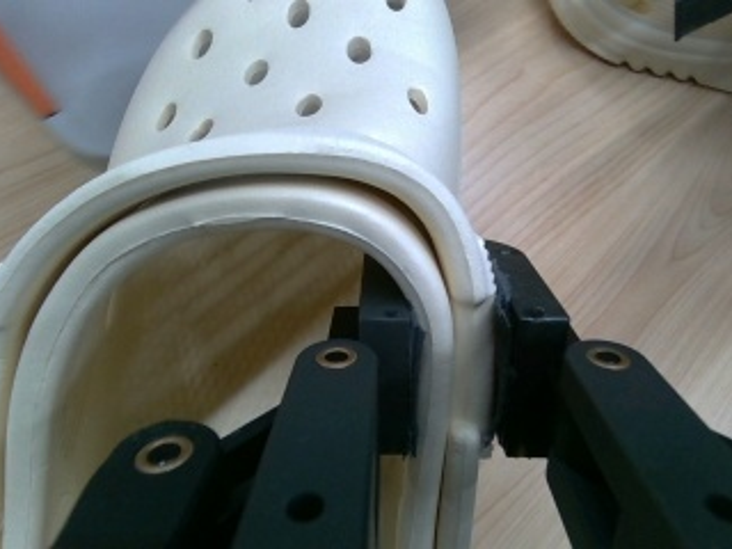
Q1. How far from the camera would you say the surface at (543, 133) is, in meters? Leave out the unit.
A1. 0.259

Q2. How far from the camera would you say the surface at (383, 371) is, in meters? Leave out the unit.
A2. 0.080

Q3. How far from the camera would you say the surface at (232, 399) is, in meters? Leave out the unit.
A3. 0.183

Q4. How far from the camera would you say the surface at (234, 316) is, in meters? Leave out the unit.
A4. 0.188

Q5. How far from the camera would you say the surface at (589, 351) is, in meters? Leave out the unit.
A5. 0.075

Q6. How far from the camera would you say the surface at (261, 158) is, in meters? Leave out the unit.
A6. 0.080

